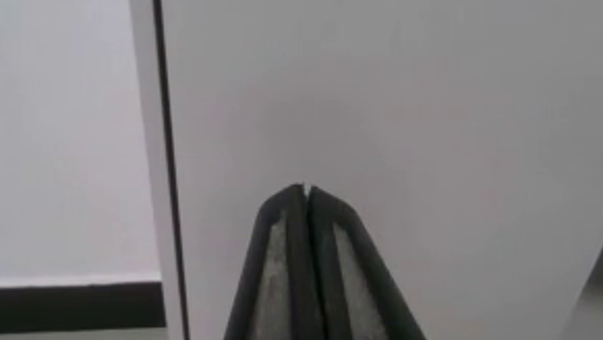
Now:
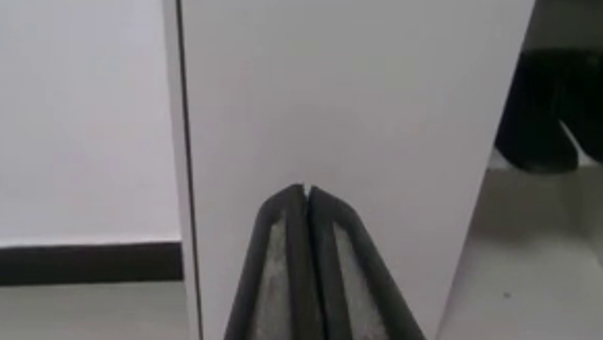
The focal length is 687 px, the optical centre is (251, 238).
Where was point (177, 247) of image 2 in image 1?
[157, 287]
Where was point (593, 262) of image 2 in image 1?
out of view
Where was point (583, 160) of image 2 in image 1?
out of view
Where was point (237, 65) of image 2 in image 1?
[241, 49]
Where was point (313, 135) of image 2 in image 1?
[362, 163]
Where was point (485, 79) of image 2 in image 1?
out of view
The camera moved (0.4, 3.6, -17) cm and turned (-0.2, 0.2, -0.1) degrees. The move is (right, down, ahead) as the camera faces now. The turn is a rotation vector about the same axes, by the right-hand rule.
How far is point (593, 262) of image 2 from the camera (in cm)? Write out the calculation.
Match in image 1: out of view, so can't triangulate
Depth by eye ≈ 74.0 cm
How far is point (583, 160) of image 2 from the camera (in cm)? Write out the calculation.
Match in image 1: out of view, so can't triangulate
Depth by eye ≈ 57.5 cm
